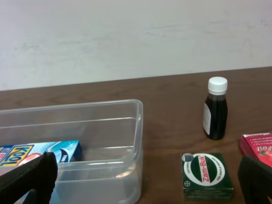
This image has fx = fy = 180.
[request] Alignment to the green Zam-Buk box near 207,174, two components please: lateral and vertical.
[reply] The move is 0.081 m right and 0.124 m down.
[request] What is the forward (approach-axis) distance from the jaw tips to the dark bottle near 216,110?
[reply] 0.203 m or so.
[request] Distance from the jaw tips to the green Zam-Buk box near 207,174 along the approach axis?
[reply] About 0.115 m.
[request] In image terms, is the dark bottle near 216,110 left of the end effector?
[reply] no
